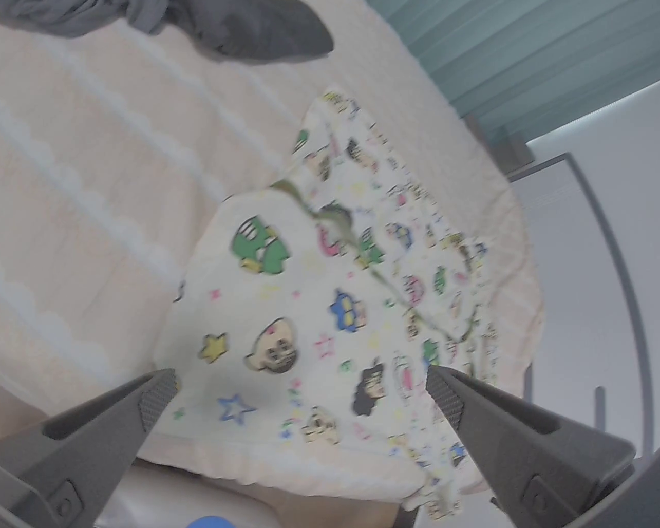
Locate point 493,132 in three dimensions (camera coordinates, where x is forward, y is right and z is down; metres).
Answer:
(1.512, 1.115, -0.845)

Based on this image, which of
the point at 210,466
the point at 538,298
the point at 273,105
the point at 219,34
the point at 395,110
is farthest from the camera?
the point at 538,298

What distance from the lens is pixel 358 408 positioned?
0.828 ft

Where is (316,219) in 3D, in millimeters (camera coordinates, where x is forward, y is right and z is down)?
(248, -12, -42)

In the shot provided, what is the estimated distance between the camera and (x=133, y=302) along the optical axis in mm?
143

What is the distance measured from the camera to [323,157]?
0.918 feet

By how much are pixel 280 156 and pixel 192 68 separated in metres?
0.134

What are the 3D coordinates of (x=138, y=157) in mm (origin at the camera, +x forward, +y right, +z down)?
(159, -143, -79)

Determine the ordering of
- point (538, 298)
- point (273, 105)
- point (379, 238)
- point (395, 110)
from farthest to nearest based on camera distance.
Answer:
point (538, 298)
point (395, 110)
point (379, 238)
point (273, 105)

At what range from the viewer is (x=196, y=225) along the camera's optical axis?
18.3 centimetres

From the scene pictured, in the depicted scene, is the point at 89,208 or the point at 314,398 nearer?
the point at 89,208

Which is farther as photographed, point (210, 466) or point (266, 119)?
point (266, 119)

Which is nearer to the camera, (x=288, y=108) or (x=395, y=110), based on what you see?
(x=288, y=108)

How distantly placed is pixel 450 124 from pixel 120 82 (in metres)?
1.095

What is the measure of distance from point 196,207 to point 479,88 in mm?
1793

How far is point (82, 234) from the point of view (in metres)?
0.125

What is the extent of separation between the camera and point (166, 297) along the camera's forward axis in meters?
0.158

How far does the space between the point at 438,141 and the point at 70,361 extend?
86.4cm

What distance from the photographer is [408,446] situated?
29.5cm

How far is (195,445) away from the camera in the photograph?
0.154m

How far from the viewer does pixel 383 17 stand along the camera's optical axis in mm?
1081

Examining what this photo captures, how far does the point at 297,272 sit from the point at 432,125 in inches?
29.03

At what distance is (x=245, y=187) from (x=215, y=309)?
4.40 inches
